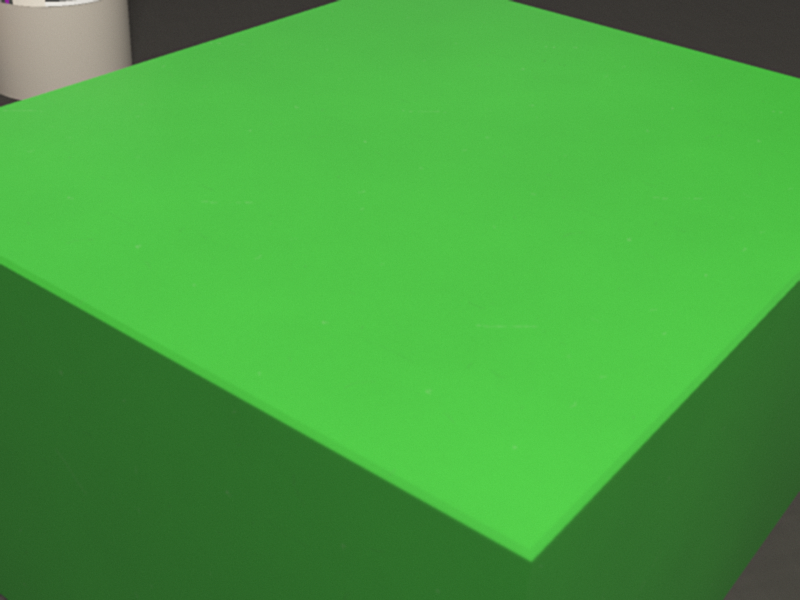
Relative to the camera, the surface at [616, 454] sits at a depth of 14 centimetres.
The surface at [55, 314] lies at roughly 17 centimetres from the camera.
Looking through the camera, the surface at [182, 84] is about 24 centimetres away.
The surface at [691, 468] sits 17 centimetres from the camera.
Relative to the camera, the surface at [345, 470] sits at a depth of 14 centimetres.
From the surface at [691, 468] to the surface at [318, 47] it is 14 centimetres.
